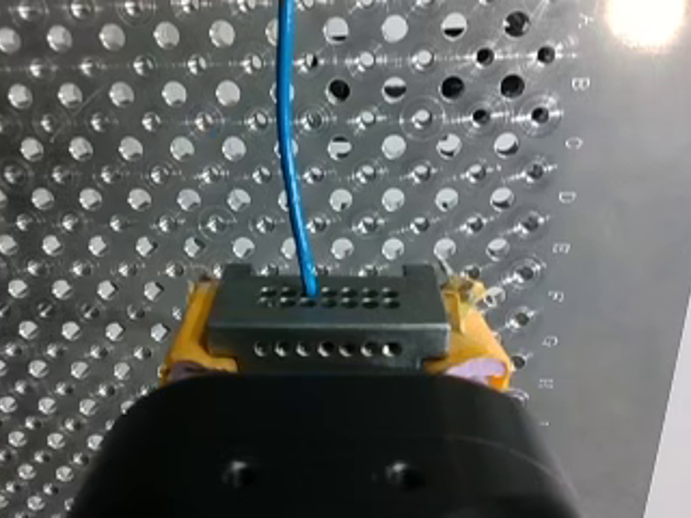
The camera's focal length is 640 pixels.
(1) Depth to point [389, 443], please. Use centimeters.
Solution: about 7.9 cm
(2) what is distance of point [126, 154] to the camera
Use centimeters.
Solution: about 24.9 cm
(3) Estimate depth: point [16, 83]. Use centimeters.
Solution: about 24.2 cm
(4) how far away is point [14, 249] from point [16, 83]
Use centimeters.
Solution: about 7.0 cm
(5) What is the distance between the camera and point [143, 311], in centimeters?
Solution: about 27.7 cm
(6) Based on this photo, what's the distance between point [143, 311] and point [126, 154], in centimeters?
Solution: about 6.9 cm
